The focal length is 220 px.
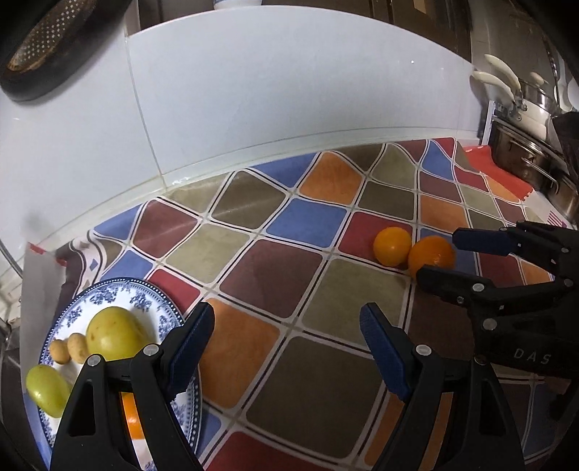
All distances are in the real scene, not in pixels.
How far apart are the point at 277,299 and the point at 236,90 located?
0.223m

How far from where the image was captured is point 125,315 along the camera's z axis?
11.8cm

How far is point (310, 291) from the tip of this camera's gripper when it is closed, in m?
0.043

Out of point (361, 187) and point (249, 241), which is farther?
point (361, 187)

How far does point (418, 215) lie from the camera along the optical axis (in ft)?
0.739

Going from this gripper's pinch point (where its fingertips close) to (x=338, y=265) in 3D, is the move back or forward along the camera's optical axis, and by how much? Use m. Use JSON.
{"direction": "forward", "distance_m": 0.055}

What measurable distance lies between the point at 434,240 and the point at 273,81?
9.25 inches

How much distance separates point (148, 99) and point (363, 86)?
27.5 centimetres

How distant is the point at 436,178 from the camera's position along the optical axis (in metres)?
0.288

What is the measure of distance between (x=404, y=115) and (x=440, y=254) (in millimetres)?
288

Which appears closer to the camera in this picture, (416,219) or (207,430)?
(207,430)

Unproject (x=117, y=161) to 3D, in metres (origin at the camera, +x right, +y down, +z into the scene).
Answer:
(-0.201, -0.100, 0.193)

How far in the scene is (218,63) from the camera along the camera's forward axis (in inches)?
6.75

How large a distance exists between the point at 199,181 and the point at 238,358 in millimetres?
191

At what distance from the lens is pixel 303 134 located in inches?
10.50

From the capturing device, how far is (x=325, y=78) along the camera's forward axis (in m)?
0.221

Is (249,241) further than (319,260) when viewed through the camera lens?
Yes

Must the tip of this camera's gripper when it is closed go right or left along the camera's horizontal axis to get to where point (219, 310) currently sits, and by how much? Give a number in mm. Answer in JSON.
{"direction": "left", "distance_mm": 52}

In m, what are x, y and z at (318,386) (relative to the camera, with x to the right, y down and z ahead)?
(0.020, 0.086, 0.116)

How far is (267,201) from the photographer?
0.845 feet

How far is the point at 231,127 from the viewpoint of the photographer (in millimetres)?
228

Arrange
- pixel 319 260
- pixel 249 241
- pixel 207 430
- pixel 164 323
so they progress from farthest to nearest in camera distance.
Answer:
pixel 249 241, pixel 319 260, pixel 164 323, pixel 207 430

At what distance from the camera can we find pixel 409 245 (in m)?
0.159

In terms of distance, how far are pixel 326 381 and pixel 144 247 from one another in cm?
23.8

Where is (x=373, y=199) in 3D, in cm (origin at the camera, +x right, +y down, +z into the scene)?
(10.7, -5.7, 25.4)

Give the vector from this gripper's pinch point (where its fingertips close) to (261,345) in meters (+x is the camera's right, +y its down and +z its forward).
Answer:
(-0.017, 0.033, 0.010)

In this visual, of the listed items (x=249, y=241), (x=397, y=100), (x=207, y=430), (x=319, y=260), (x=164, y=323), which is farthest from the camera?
(x=397, y=100)
